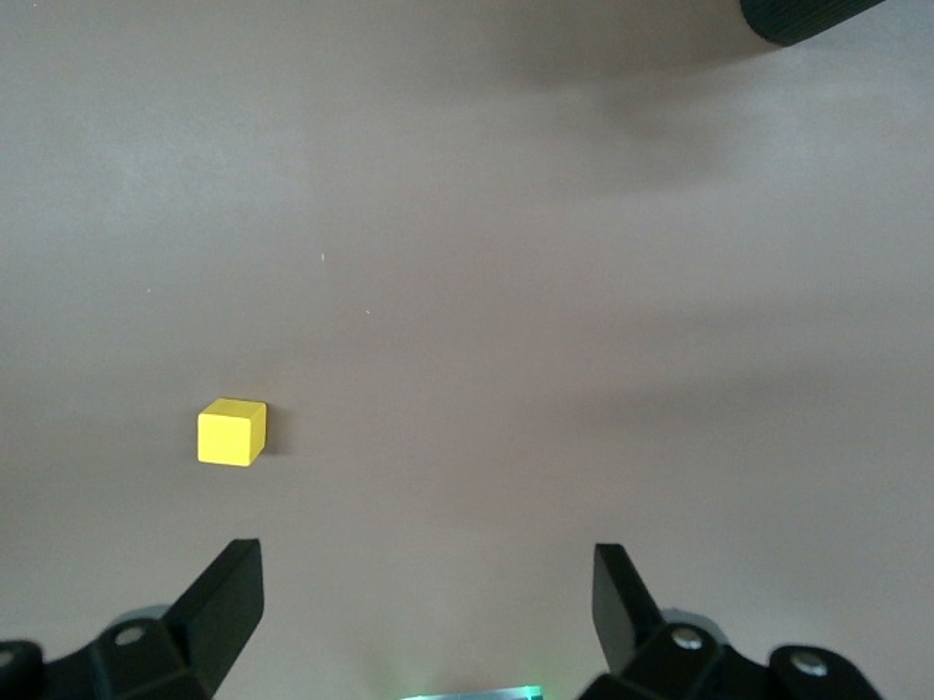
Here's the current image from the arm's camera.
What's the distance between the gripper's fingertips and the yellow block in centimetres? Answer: 42 centimeters
